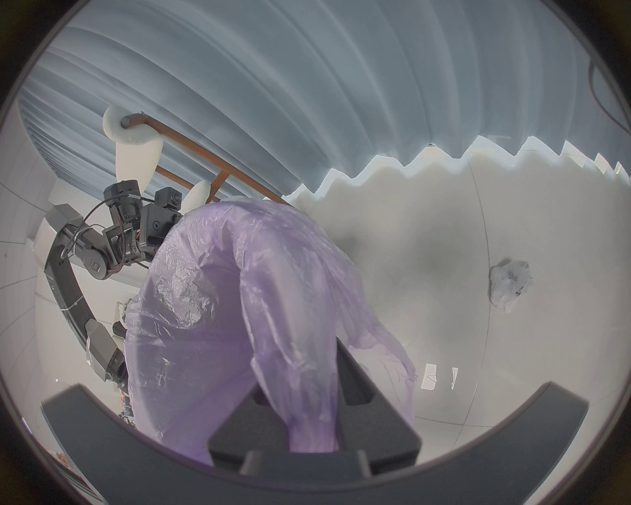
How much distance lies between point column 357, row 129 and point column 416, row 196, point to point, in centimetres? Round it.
~29 cm
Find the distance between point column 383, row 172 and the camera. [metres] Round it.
~0.56 m
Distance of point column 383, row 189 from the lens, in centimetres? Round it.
~55 cm
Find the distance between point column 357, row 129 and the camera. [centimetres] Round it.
~47 cm
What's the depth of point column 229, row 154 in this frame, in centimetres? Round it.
~61 cm
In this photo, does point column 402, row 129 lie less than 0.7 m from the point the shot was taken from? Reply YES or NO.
YES
